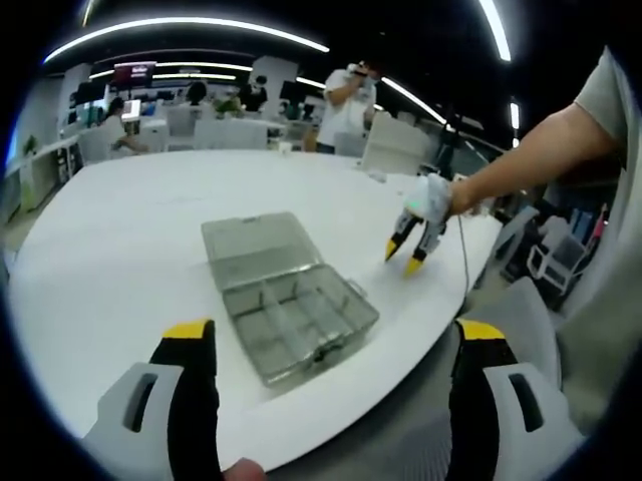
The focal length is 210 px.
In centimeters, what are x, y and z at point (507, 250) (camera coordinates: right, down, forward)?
(254.4, 23.9, 226.4)

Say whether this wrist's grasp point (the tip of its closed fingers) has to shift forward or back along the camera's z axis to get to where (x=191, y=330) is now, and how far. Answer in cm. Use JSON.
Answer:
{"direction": "back", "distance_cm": 4.6}

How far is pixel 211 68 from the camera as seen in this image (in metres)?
3.07

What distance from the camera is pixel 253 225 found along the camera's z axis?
1.086ft

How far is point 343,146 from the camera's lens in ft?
4.94

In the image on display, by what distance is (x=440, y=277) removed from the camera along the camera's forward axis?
1.468ft

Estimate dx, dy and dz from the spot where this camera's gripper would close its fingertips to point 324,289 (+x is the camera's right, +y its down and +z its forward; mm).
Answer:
(-6, 35, 197)

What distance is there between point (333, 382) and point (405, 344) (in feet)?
0.42

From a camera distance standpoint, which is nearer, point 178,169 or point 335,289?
point 335,289

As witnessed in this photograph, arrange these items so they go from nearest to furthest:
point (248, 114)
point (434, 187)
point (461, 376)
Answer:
point (461, 376) < point (434, 187) < point (248, 114)

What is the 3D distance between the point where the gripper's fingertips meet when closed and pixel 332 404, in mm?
149

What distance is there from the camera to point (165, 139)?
4.494ft

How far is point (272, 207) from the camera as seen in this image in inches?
20.94

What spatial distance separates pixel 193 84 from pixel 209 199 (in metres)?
1.87

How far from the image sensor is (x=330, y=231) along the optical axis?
503 mm

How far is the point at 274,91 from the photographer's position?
398.1cm

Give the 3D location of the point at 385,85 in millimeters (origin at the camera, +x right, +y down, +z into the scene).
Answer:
(1283, -3391, 3911)

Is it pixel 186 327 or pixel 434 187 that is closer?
pixel 186 327

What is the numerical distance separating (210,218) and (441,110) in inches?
221.16

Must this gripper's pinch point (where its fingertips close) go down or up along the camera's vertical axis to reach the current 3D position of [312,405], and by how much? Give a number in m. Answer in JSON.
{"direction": "down", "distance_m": 0.135}

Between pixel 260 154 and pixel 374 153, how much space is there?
2.184 ft

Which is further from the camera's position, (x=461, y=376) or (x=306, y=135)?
(x=306, y=135)

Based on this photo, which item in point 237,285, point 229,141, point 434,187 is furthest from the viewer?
point 229,141

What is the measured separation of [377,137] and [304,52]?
4383 mm

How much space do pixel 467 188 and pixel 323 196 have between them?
45.9cm

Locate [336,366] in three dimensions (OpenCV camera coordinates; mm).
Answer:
(8, 163, 225)

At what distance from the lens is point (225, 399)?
0.493ft
